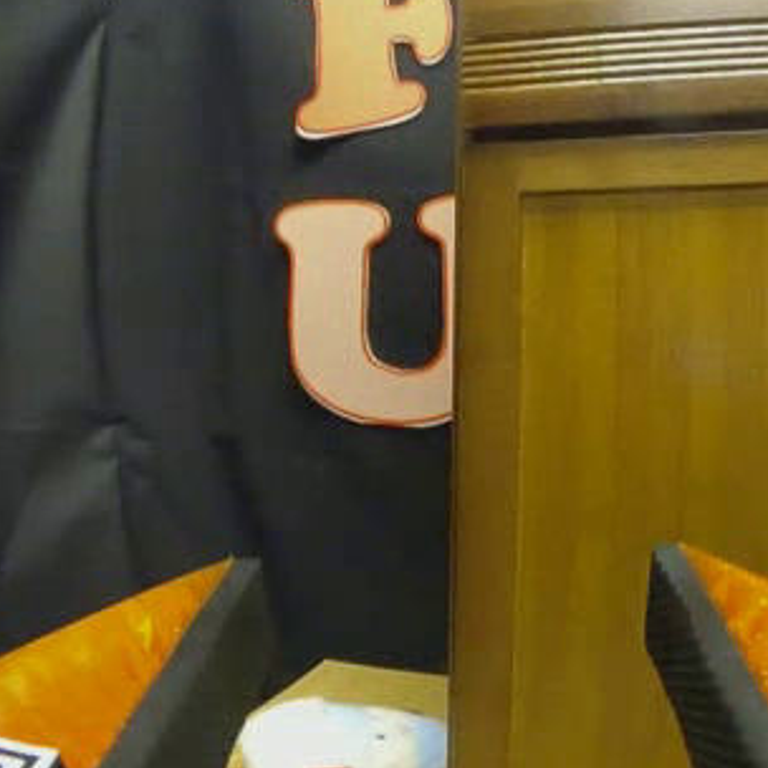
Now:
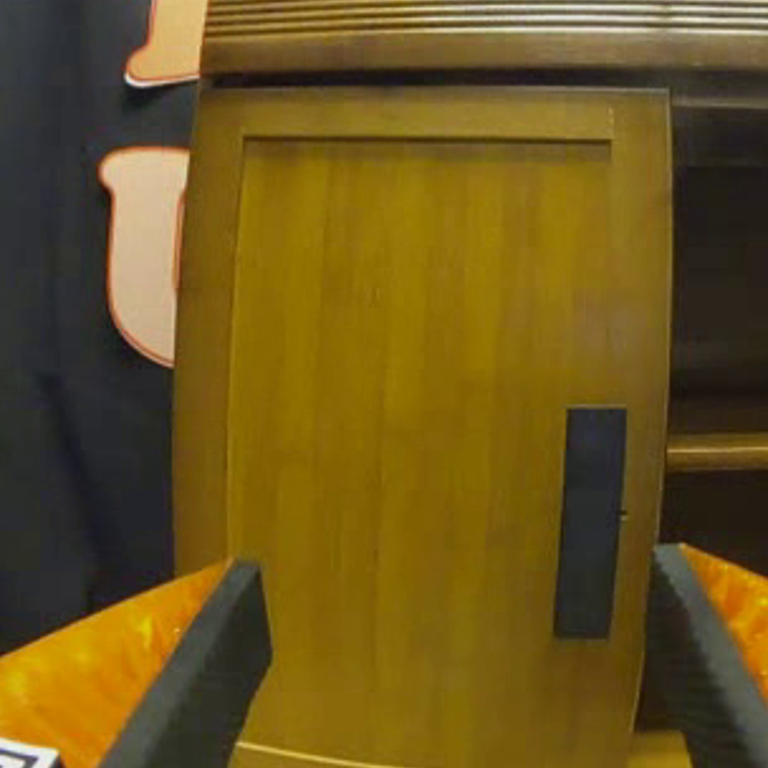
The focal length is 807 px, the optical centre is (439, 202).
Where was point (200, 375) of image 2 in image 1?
[487, 441]
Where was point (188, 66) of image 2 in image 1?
[382, 117]
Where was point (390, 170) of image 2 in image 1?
[680, 220]
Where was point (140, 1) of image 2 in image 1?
[302, 50]
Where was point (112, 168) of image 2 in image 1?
[288, 222]
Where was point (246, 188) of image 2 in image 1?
[526, 245]
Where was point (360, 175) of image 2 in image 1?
[649, 227]
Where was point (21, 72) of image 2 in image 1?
[179, 126]
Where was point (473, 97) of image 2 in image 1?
[757, 141]
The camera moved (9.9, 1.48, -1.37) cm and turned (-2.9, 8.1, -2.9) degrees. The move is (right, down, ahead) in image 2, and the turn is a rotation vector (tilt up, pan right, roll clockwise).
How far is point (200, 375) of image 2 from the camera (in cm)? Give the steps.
Match in image 1: (487, 441)
Lens distortion: too large to triangulate
Depth ≈ 45.2 cm
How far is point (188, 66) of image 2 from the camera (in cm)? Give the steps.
Match in image 1: (382, 117)
Lens distortion: too large to triangulate
Depth ≈ 97.8 cm
